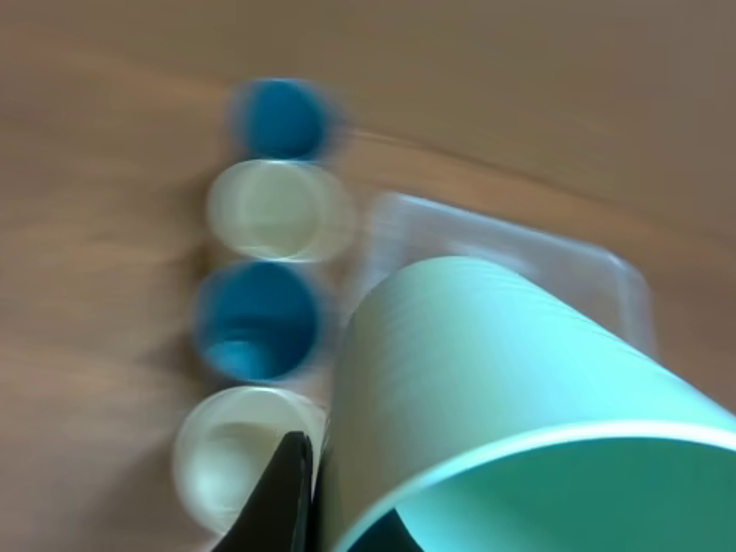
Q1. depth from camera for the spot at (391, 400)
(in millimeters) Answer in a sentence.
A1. In camera coordinates, the spot at (391, 400) has a depth of 77 millimeters.

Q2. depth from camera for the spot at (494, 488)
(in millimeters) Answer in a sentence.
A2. In camera coordinates, the spot at (494, 488) has a depth of 126 millimeters.

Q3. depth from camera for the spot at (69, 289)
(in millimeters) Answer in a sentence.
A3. In camera coordinates, the spot at (69, 289) has a depth of 444 millimeters.

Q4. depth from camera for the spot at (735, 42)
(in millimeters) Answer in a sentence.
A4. In camera coordinates, the spot at (735, 42) has a depth of 633 millimeters.

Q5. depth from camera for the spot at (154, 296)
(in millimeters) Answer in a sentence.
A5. In camera coordinates, the spot at (154, 296) has a depth of 470 millimeters.

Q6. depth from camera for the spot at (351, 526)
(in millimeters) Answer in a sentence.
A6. In camera coordinates, the spot at (351, 526) has a depth of 61 millimeters.

